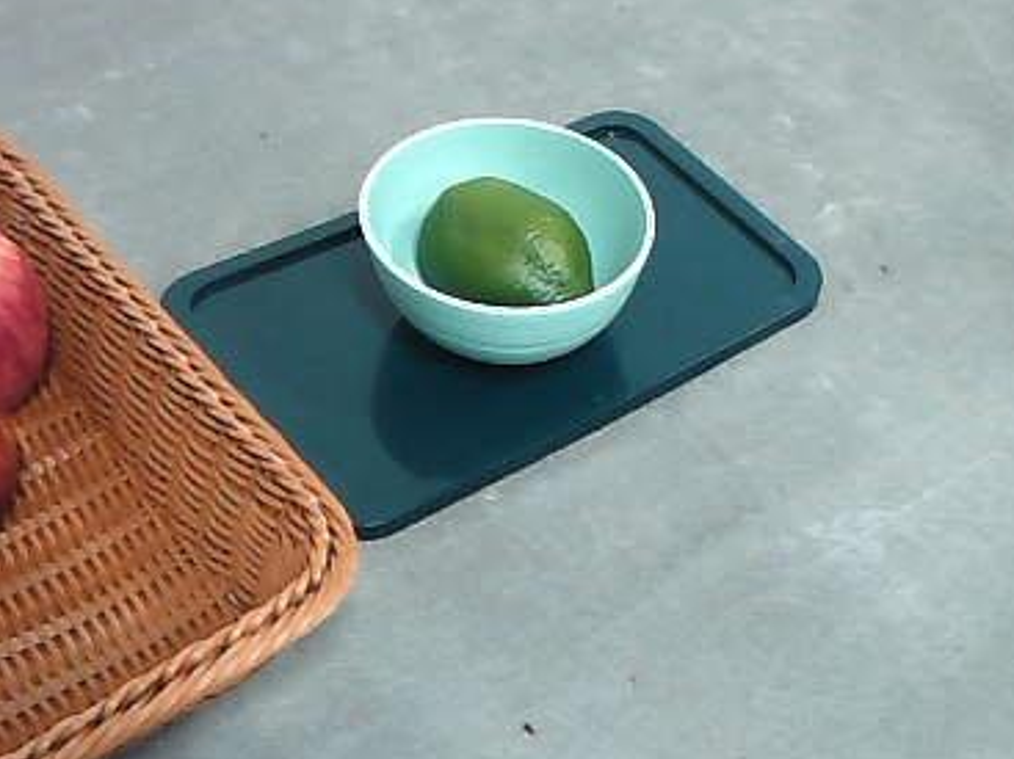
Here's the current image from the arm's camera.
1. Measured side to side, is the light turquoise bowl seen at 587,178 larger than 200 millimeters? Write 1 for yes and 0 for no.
0
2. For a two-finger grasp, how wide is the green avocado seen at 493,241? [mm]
About 69 millimeters across.
